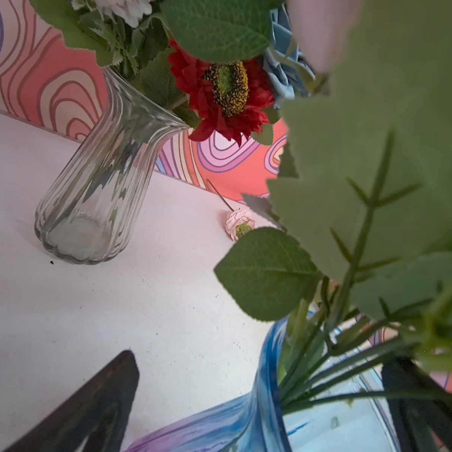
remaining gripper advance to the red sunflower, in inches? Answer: 6.0
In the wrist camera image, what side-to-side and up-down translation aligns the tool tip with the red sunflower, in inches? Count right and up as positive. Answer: -0.9, +3.4
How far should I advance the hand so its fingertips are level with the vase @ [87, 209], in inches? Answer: 7.5
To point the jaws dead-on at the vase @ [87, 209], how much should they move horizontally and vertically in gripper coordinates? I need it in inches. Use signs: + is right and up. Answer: -7.4, -1.0
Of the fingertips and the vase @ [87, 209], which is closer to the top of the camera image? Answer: the vase @ [87, 209]
